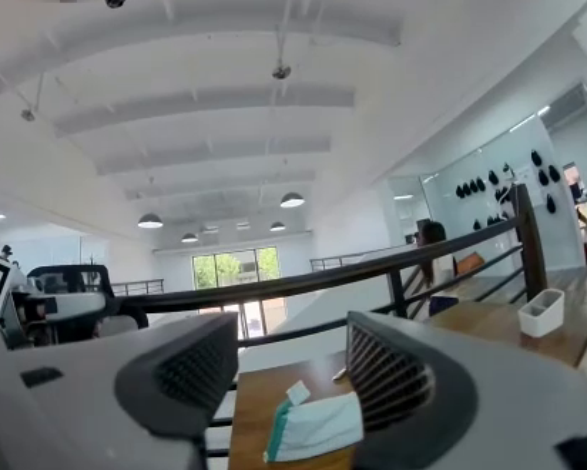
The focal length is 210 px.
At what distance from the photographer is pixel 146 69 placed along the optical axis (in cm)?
202.2

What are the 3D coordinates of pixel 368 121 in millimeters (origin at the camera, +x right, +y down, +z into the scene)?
(1325, -1937, 3279)

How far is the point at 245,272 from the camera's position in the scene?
678.0cm

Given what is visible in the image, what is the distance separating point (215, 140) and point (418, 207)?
4.587m

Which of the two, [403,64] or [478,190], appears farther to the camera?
[478,190]

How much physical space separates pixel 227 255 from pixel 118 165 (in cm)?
406.7

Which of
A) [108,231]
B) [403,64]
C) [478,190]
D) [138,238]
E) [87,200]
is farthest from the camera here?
[138,238]

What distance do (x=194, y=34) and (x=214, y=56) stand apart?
23.94 inches

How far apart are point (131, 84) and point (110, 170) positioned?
2.443 metres

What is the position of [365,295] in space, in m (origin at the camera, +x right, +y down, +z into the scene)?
(0.868, 0.746, 2.530)

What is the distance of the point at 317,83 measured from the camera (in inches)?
117.42

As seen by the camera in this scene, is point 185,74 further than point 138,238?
No

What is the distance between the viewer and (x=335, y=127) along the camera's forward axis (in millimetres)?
4267

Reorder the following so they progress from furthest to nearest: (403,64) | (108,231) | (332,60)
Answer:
(108,231)
(332,60)
(403,64)

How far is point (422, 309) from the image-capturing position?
257.0 centimetres

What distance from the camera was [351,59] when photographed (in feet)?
8.107

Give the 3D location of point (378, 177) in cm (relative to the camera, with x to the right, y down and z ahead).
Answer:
(146.4, -96.3, 343.7)

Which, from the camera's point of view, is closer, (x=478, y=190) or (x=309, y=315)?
(x=309, y=315)

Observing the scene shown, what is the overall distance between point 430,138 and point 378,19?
5.589 feet

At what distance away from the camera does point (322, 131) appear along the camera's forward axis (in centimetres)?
438.7

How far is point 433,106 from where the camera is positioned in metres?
1.953

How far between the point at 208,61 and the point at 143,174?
10.850ft

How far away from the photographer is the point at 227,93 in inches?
114.16
